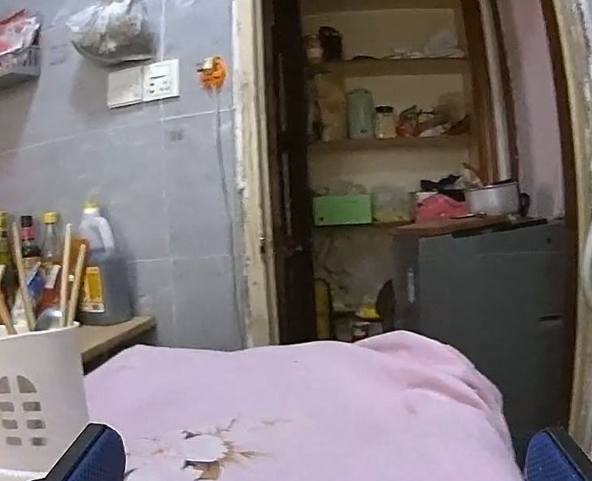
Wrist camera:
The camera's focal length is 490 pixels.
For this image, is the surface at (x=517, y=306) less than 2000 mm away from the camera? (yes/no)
yes
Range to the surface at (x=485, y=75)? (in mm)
2008 mm.
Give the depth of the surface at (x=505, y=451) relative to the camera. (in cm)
Maybe 33.1 cm.
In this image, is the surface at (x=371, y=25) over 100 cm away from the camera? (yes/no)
yes
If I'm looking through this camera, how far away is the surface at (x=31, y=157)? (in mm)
It's 1040 mm away.
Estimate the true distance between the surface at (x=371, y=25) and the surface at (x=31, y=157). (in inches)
I'd say 69.2 in.
